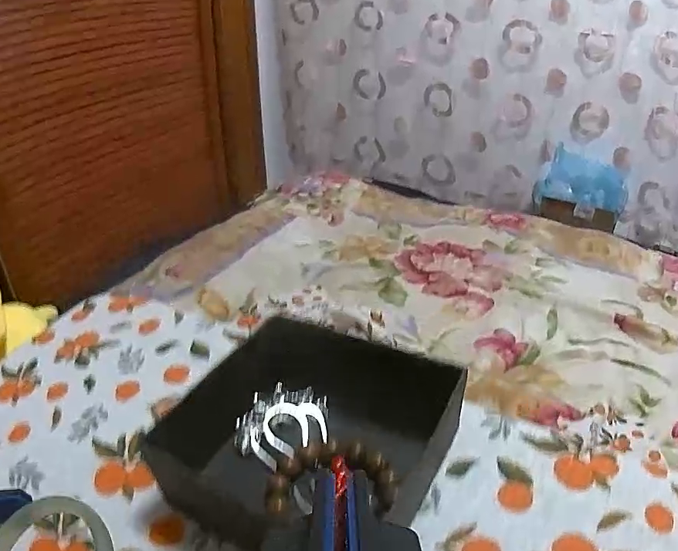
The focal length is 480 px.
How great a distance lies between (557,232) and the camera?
121.9 centimetres

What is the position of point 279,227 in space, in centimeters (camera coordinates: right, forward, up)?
(-15.2, 121.8, 12.6)

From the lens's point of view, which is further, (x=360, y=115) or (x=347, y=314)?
(x=360, y=115)

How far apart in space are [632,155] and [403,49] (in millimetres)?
1041

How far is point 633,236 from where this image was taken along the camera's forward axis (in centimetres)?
173.6

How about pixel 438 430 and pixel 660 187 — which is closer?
pixel 438 430

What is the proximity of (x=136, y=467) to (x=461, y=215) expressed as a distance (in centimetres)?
121.2

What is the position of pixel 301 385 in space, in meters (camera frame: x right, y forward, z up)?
(-0.024, 0.303, -0.071)

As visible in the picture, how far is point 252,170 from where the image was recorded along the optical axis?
2342 millimetres

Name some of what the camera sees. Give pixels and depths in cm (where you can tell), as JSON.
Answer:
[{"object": "silver tiara", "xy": [285, 427], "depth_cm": 27.7}, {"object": "brown bead bracelet", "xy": [352, 454]}, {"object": "floral bed", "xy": [497, 280], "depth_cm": 102.5}, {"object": "box", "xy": [181, 465]}]

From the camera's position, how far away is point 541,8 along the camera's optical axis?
156.5 centimetres

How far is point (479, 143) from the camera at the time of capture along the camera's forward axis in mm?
1940

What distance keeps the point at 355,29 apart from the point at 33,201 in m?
1.601

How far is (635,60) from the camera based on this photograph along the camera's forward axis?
1.474 m

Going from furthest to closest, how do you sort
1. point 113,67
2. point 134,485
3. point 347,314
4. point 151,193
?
point 151,193 > point 113,67 > point 347,314 > point 134,485

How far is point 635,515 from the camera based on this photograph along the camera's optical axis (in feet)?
0.685

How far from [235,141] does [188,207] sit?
0.262 metres

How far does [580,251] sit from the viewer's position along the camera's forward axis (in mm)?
1135
